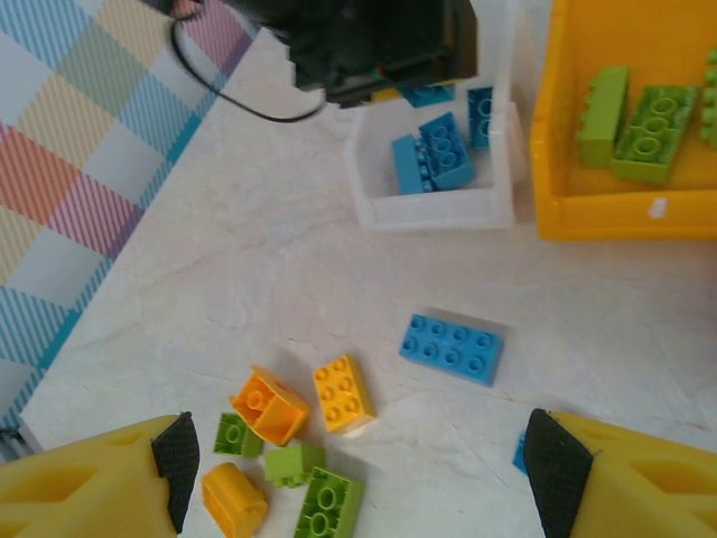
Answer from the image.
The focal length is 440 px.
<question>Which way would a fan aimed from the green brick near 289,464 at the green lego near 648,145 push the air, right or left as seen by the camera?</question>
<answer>right</answer>
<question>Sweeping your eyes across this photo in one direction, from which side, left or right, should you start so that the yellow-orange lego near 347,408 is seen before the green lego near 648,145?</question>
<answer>left</answer>
